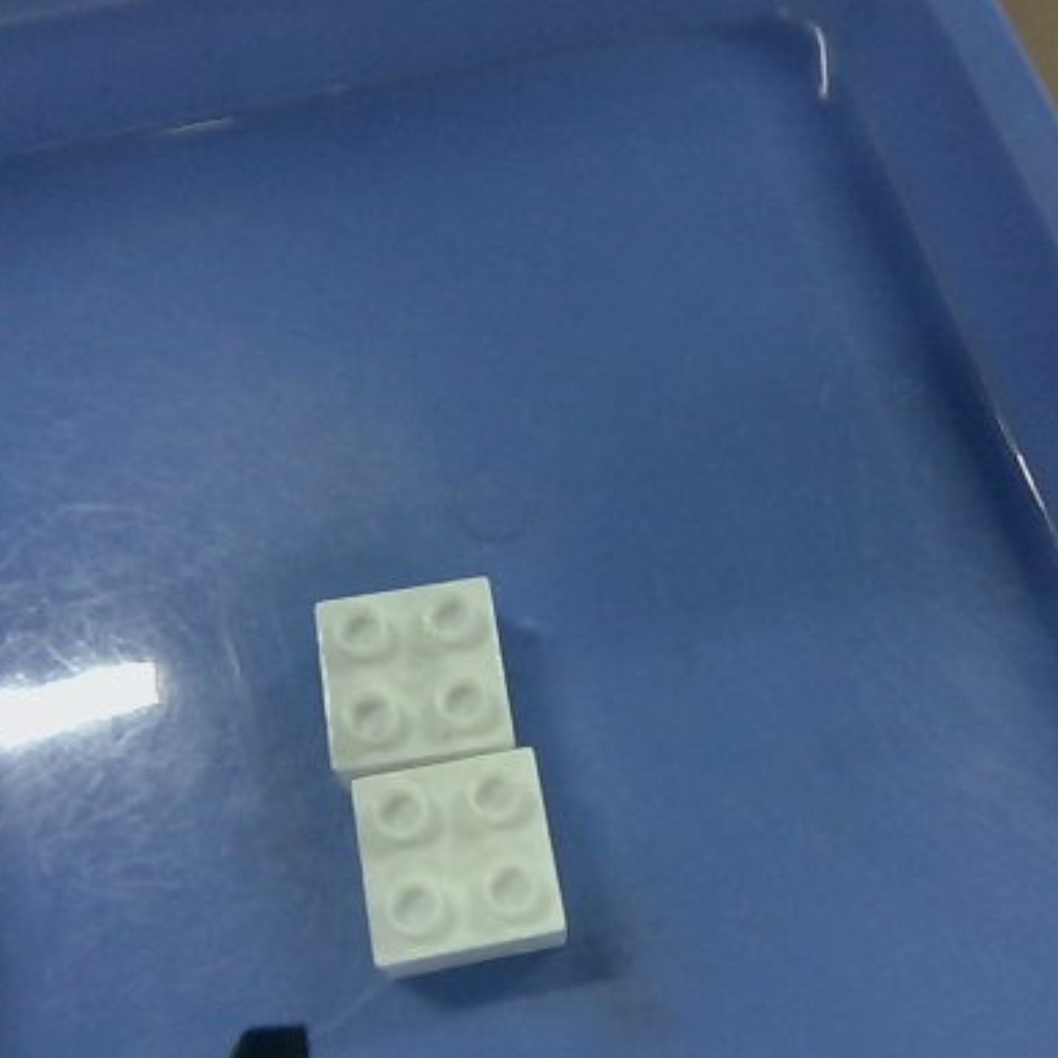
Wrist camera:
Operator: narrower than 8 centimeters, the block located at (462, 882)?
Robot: Yes
